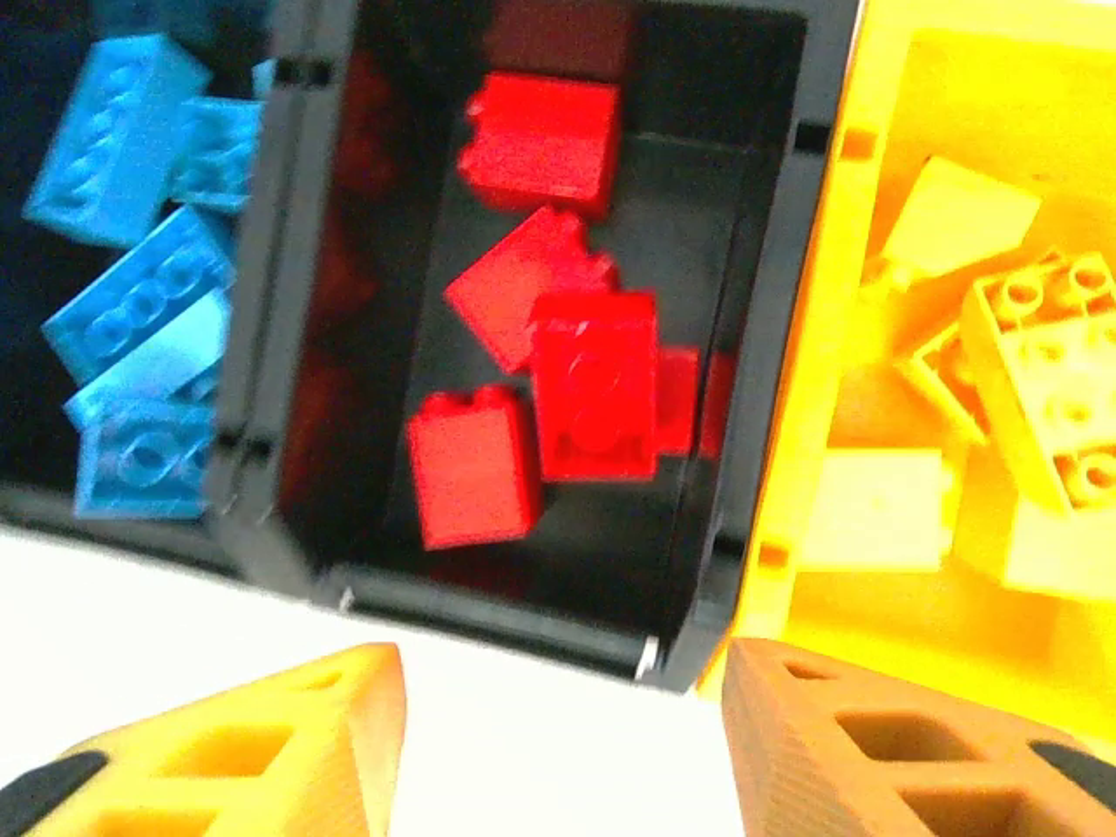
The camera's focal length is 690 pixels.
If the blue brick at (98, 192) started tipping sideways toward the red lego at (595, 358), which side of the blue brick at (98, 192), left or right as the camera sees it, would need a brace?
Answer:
right
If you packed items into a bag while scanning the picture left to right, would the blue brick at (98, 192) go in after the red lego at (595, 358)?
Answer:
no
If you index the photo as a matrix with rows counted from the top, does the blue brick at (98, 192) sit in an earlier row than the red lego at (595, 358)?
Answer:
yes
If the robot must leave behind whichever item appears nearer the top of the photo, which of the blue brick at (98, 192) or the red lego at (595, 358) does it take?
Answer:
the red lego
